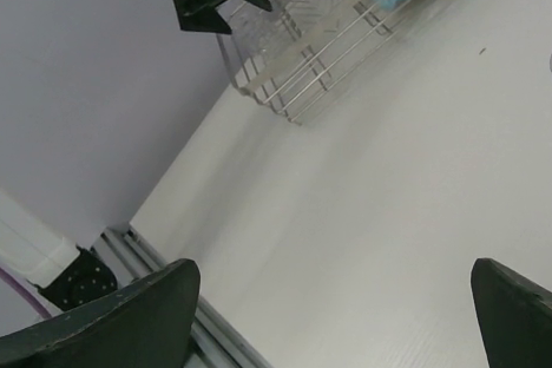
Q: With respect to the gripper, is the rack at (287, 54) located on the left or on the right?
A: Left
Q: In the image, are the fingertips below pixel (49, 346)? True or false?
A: False
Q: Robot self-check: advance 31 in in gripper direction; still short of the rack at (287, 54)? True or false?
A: False
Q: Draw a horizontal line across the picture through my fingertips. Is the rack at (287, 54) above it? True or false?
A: True
